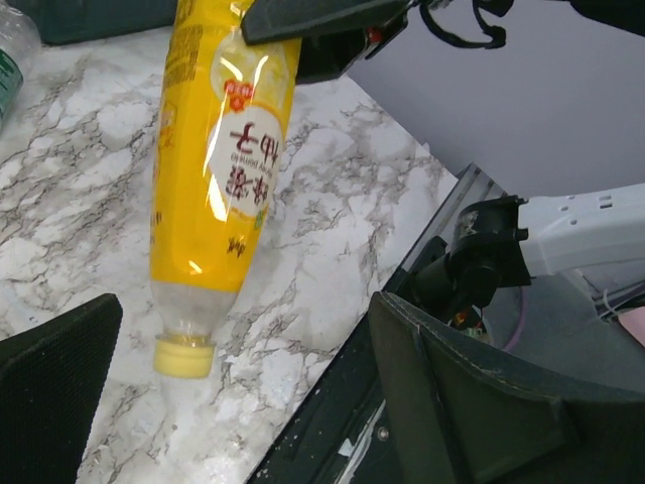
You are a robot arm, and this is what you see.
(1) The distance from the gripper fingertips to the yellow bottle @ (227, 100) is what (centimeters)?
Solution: Measured at the fingertips, my distance to the yellow bottle @ (227, 100) is 10.6 centimeters.
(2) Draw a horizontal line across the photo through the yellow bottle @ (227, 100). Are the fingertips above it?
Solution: No.
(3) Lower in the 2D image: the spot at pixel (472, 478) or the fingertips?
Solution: In the 2D image, the spot at pixel (472, 478) appears lower than the fingertips.
